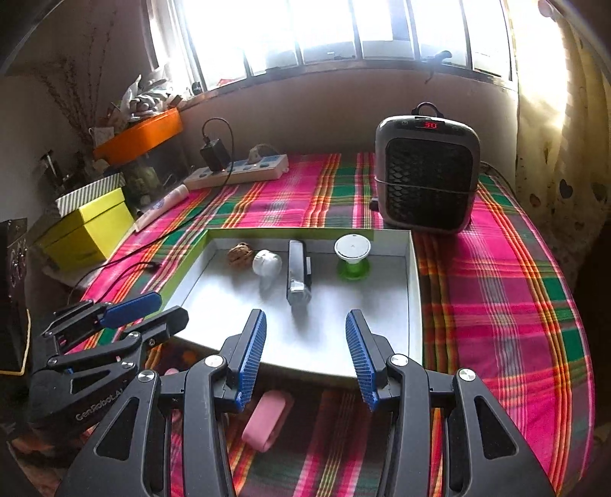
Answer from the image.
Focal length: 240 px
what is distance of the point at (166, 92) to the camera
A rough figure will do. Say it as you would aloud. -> forty-two centimetres
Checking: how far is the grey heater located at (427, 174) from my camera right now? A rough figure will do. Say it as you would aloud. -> twenty-one centimetres
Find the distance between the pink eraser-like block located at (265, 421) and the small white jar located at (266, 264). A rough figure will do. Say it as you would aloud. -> fifteen centimetres
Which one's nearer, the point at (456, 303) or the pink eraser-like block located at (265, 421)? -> the pink eraser-like block located at (265, 421)
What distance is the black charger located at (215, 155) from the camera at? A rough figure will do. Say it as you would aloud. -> forty-four centimetres
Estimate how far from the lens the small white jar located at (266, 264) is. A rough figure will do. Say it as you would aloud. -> twenty-three centimetres
